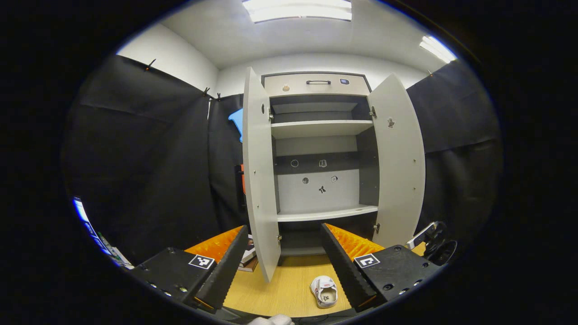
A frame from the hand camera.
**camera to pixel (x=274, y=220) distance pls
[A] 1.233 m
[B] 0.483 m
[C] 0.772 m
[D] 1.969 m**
B

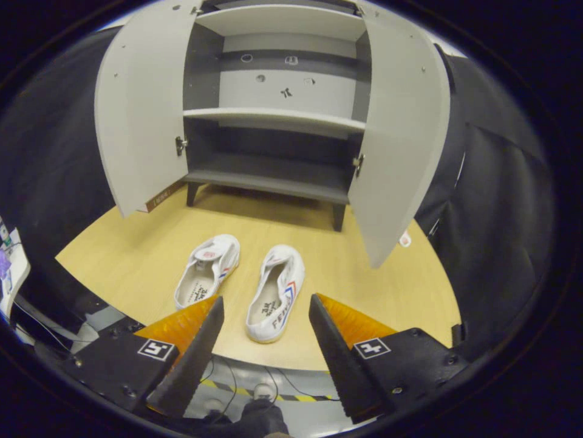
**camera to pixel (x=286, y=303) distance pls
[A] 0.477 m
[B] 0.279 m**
B

